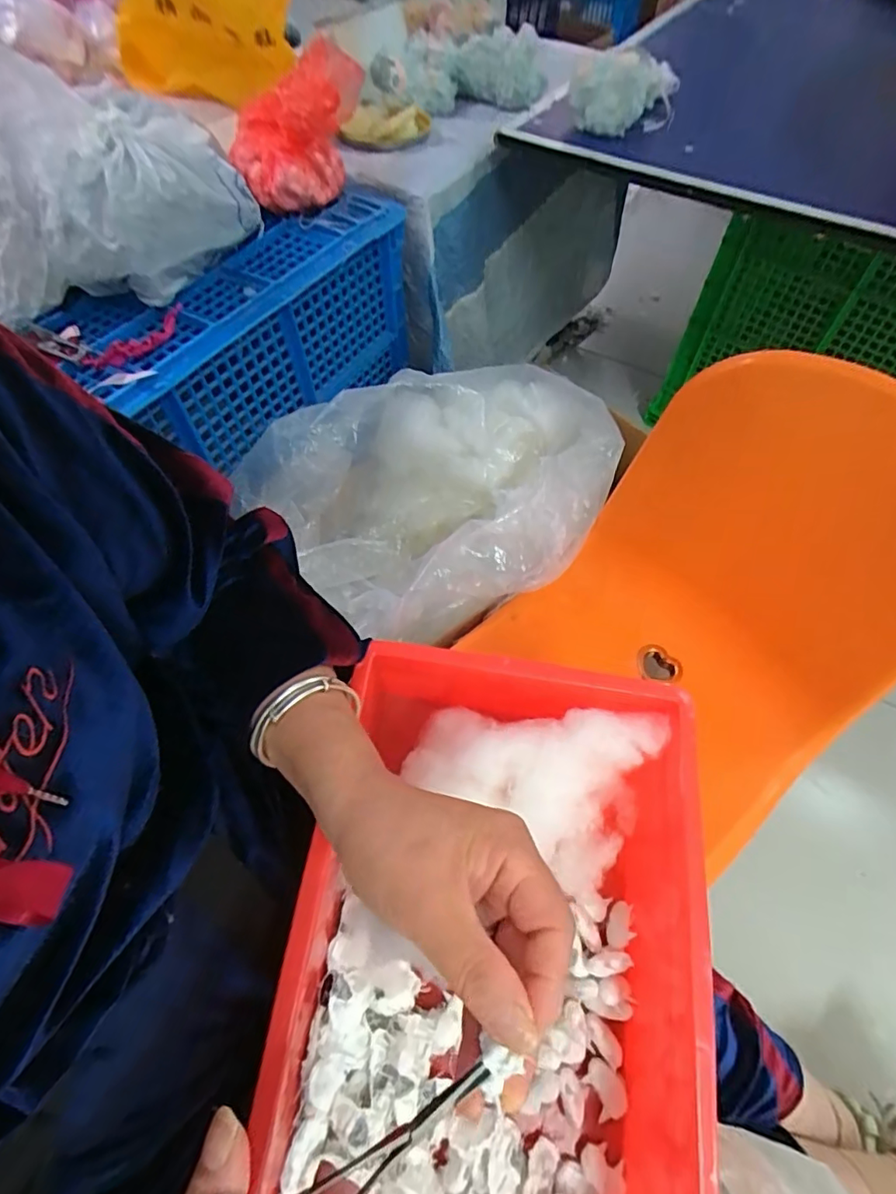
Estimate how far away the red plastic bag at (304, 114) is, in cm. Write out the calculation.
Opposite edges: (316, 37), (284, 213)
Physical size: about 19.8 cm
Size in pixels = sqrt((316 - 284)^2 + (213 - 37)^2) = 179 px
Focal length: about 550 px
Distance from the camera = focal length * physical size / size in pixels = 550 * 19.8 / 179 = 60.8 cm
